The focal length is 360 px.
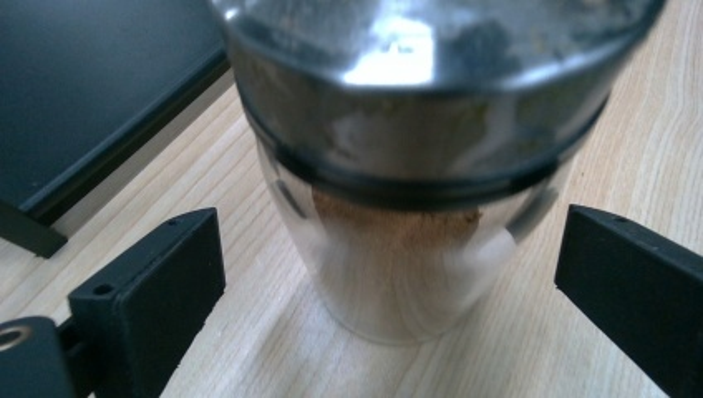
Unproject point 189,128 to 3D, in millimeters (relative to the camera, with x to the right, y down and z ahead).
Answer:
(-64, -28, 142)

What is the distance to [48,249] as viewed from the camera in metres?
0.109

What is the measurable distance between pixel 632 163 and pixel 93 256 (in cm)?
18.9

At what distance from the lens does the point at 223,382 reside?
0.092 metres

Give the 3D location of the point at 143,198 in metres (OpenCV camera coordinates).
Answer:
(-0.071, 0.000, 0.123)

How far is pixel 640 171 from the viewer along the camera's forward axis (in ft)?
0.427

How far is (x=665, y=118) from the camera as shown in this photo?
0.144m

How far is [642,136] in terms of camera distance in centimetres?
13.9

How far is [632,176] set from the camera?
0.129m

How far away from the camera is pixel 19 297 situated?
4.16 inches

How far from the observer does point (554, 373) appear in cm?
9.3

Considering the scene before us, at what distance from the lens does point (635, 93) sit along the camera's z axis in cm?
15.2

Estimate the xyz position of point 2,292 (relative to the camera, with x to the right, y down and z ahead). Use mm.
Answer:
(-104, 28, 106)
